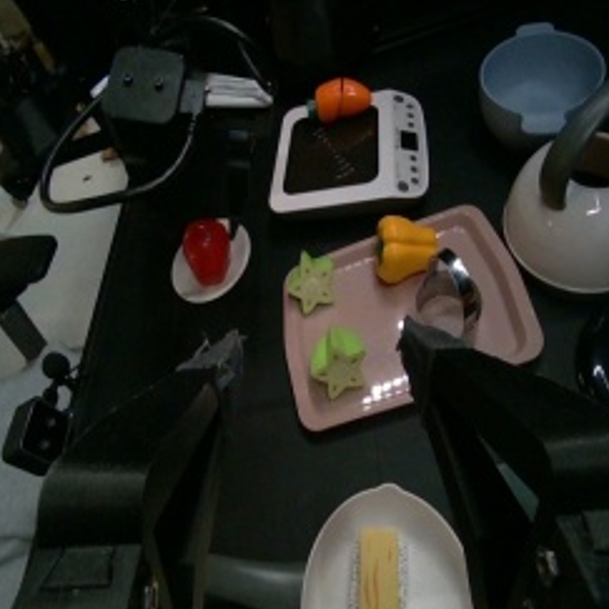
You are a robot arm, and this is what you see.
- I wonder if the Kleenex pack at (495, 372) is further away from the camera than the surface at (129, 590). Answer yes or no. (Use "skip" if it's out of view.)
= skip
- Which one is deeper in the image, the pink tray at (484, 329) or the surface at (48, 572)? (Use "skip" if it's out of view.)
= pink tray at (484, 329)
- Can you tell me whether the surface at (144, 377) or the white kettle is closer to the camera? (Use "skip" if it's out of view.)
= white kettle
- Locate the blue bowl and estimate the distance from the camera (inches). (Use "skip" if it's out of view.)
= (540, 78), 18 in
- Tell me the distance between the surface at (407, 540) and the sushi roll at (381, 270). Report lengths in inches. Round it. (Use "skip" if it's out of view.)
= skip
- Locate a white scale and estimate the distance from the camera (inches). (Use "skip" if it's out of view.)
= (349, 149), 18 in
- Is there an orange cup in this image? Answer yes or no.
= no
